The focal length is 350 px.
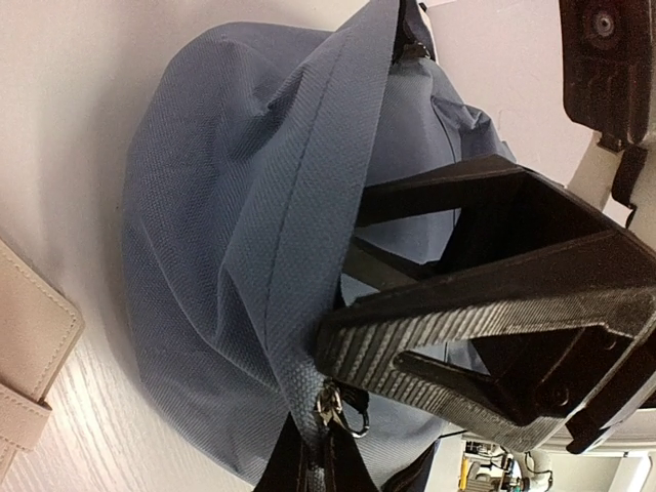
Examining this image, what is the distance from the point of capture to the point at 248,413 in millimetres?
110

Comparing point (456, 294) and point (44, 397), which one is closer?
point (456, 294)

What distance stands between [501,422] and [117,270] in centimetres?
16.1

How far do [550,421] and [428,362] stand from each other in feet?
0.14

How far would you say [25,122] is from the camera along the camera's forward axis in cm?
10.4

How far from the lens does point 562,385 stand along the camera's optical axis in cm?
7.3

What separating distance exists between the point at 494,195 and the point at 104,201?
0.16 meters

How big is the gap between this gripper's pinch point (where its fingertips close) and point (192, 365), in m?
0.05

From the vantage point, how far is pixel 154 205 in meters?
0.12

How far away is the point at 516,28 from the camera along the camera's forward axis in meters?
0.59

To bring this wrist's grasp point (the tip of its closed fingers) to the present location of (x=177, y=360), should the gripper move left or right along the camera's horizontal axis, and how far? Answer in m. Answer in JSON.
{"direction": "left", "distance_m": 0.055}

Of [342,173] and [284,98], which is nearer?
[342,173]

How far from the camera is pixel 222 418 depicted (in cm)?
11.7

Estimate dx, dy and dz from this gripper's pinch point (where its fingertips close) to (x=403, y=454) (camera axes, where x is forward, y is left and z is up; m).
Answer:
(0.086, -0.050, -0.078)

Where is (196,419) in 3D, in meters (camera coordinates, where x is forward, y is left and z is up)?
(0.125, 0.051, -0.074)

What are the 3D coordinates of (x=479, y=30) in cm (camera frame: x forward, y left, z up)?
(63.6, -36.2, 47.4)

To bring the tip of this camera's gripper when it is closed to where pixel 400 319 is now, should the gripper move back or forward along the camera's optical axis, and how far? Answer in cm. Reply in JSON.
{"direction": "back", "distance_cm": 2.7}

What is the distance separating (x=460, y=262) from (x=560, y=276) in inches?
2.25

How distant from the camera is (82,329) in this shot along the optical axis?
0.12 m

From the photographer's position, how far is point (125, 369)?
14.1 cm

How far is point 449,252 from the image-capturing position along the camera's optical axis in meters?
0.13

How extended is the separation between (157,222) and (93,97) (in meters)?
0.08

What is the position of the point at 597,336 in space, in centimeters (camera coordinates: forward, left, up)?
(6.6, -6.9, -2.4)

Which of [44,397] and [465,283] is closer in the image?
[465,283]

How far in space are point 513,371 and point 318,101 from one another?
93 mm
